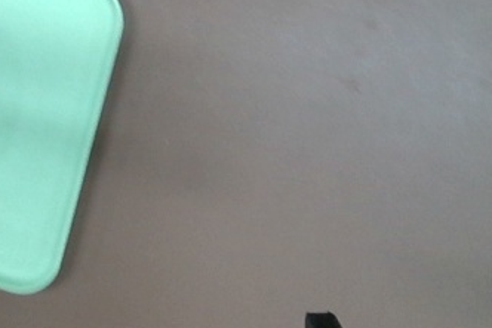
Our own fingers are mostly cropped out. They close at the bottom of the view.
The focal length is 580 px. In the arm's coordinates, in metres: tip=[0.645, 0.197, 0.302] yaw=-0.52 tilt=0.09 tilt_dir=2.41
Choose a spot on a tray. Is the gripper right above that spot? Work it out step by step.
Tray: at (25, 31)
Where the gripper would land: (193, 153)
Offset right in the image ≈ -0.132 m
Offset up in the image ≈ 0.098 m
Image right, in the arm's axes = (cos(yaw), sin(yaw)) = (cos(-0.52), sin(-0.52)) = (0.868, -0.497)
Image up, in the arm's axes = (-sin(yaw), cos(yaw)) = (0.497, 0.868)
Move = offset right × image right + offset up × image up = -0.132 × (0.868, -0.497) + 0.098 × (0.497, 0.868) = (-0.066, 0.151) m
New position = tip + move = (0.645, 0.197) + (-0.066, 0.151) = (0.579, 0.348) m
Length of the move = √((-0.066)² + 0.151²) = 0.165 m
Lined up (within 0.02 m)? 0.165 ≥ 0.02, so no
